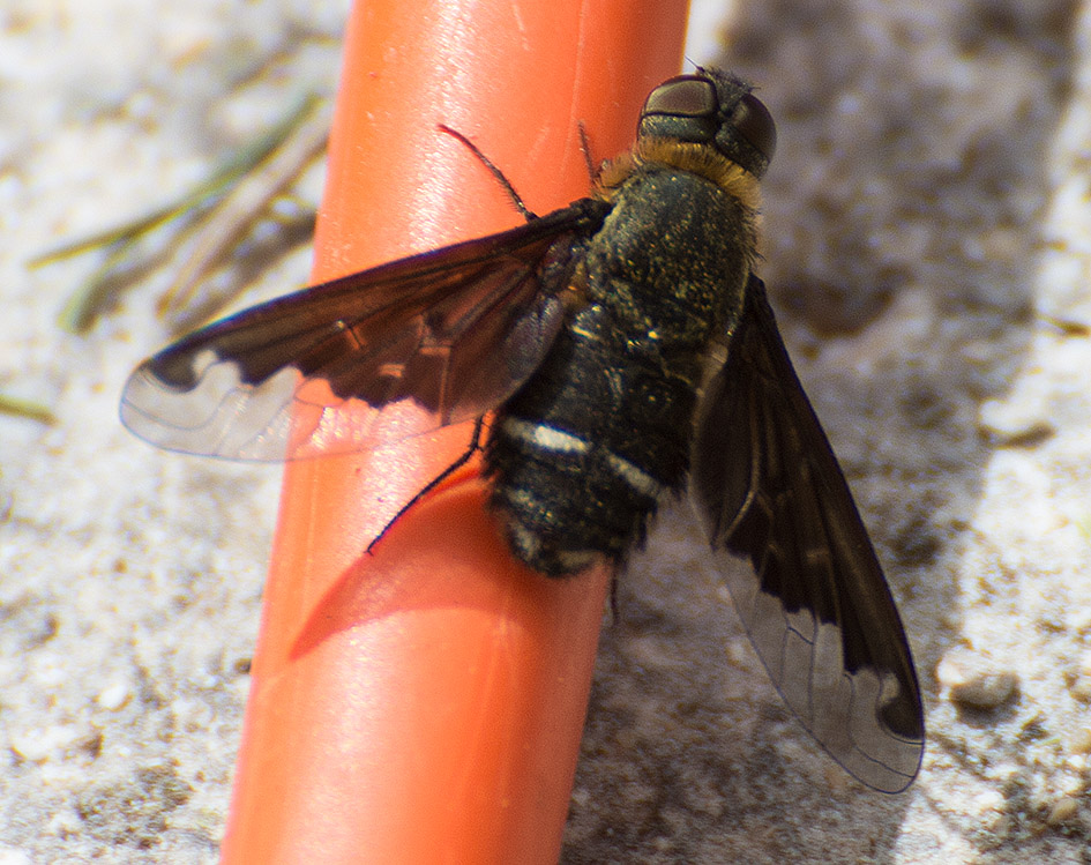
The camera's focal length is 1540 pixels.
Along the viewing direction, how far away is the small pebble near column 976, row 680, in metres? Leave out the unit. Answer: 0.042
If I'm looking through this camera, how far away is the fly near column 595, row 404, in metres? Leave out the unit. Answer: 0.038
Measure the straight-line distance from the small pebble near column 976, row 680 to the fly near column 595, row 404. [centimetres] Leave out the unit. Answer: 1.3
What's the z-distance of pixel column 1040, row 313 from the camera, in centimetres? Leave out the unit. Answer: 4.8
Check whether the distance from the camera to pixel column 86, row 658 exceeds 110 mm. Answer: No.
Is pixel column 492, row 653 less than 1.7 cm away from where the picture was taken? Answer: No.
